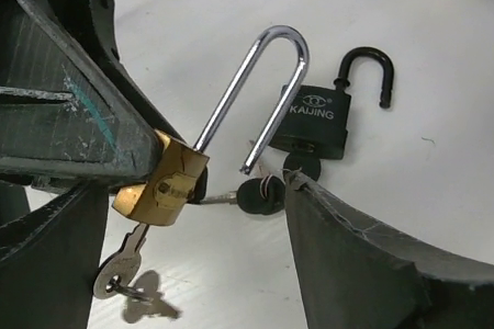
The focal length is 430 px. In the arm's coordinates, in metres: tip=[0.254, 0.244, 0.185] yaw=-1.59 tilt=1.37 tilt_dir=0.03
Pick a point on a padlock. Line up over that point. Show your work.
Padlock: pixel (154, 202)
Spot straight below the gripper: (196, 180)
Gap right in the picture ≈ -0.006 m
Gap up in the picture ≈ -0.015 m
Picture right, in the arm's axes = (cos(yaw), sin(yaw)) = (cos(-1.59), sin(-1.59)) = (-0.019, -1.000)
Picture up, in the arm's axes = (-sin(yaw), cos(yaw)) = (1.000, -0.019)
Move = gap right × picture right + gap up × picture up = -0.006 × (-0.019, -1.000) + (-0.015) × (1.000, -0.019) = (-0.015, 0.006) m
Goal = tip + move = (0.254, 0.244) + (-0.015, 0.006) = (0.239, 0.250) m
Distance to move = √((-0.015)² + 0.006²) = 0.016 m
Lined up already (within 0.02 m)? 0.016 < 0.02, so yes
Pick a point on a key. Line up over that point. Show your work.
Key: pixel (118, 270)
Spot straight below the gripper: (196, 180)
Gap right in the picture ≈ -0.024 m
Gap up in the picture ≈ -0.030 m
Picture right, in the arm's axes = (cos(yaw), sin(yaw)) = (cos(-1.59), sin(-1.59)) = (-0.019, -1.000)
Picture up, in the arm's axes = (-sin(yaw), cos(yaw)) = (1.000, -0.019)
Move = gap right × picture right + gap up × picture up = -0.024 × (-0.019, -1.000) + (-0.030) × (1.000, -0.019) = (-0.030, 0.025) m
Goal = tip + move = (0.254, 0.244) + (-0.030, 0.025) = (0.224, 0.269) m
Distance to move = √((-0.030)² + 0.025²) = 0.039 m
Lined up already (within 0.02 m)? 0.039 ≥ 0.02, so no
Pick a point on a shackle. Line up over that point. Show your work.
Shackle: pixel (341, 83)
Spot straight below the gripper: (196, 180)
Gap right in the picture ≈ 0.075 m
Gap up in the picture ≈ 0.131 m
Picture right, in the arm's axes = (cos(yaw), sin(yaw)) = (cos(-1.59), sin(-1.59)) = (-0.019, -1.000)
Picture up, in the arm's axes = (-sin(yaw), cos(yaw)) = (1.000, -0.019)
Move = gap right × picture right + gap up × picture up = 0.075 × (-0.019, -1.000) + 0.131 × (1.000, -0.019) = (0.130, -0.077) m
Goal = tip + move = (0.254, 0.244) + (0.130, -0.077) = (0.384, 0.167) m
Distance to move = √(0.130² + (-0.077)²) = 0.151 m
Lined up already (within 0.02 m)? 0.151 ≥ 0.02, so no
